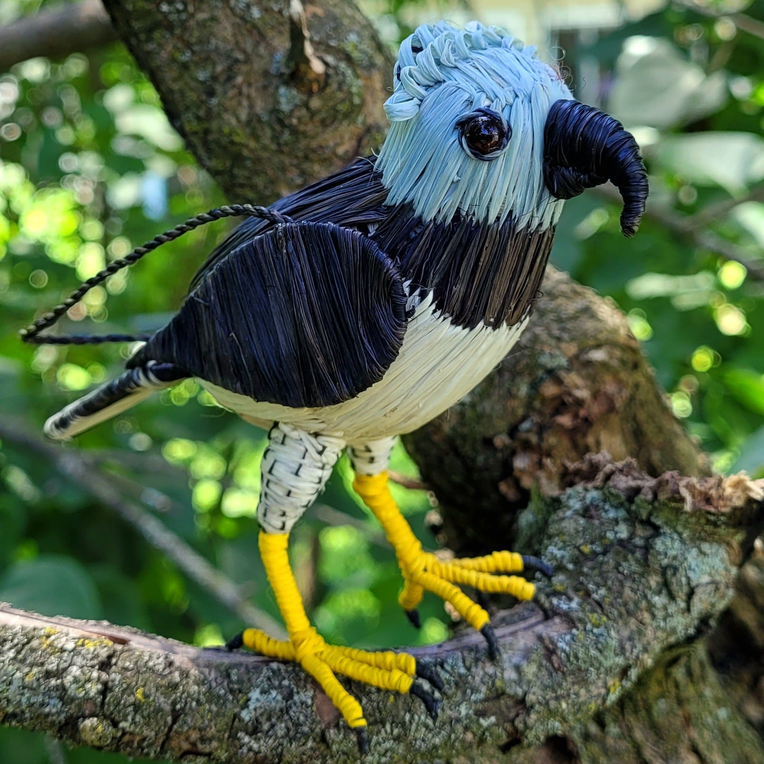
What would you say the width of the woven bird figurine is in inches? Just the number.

2.8

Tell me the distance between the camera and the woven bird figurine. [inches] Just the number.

9.1

